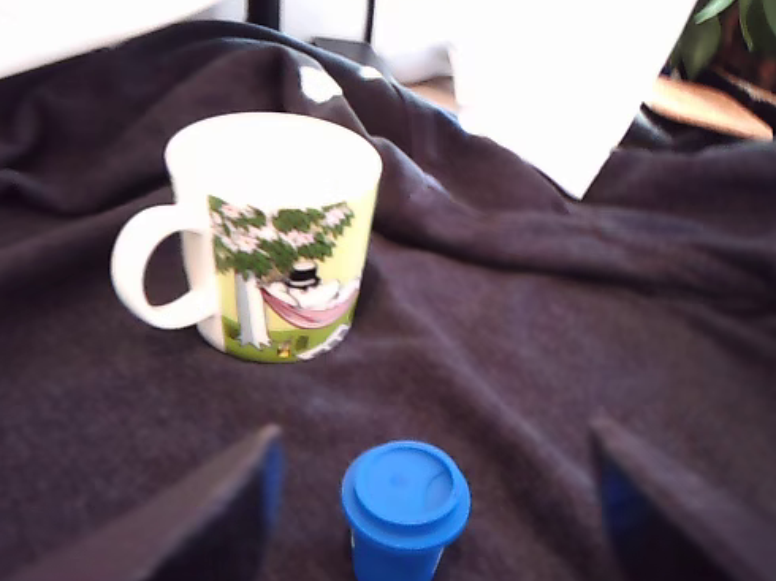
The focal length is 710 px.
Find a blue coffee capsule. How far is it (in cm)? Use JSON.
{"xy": [406, 518], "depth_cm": 18.9}
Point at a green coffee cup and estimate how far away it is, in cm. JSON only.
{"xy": [276, 233], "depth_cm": 25.6}
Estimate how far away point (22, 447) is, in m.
0.25
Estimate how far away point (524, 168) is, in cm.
42.9
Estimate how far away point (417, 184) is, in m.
0.40
